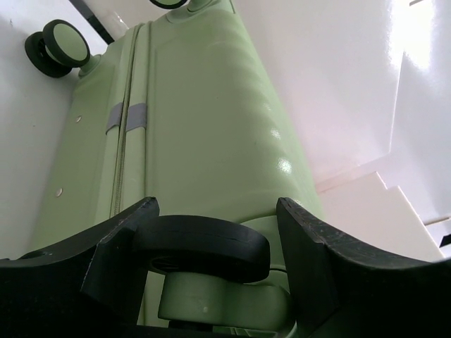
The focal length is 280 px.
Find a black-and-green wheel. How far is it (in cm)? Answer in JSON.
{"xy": [204, 246], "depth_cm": 9.2}
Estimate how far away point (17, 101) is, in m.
0.282
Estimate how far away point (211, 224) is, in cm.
9.8
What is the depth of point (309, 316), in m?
0.091
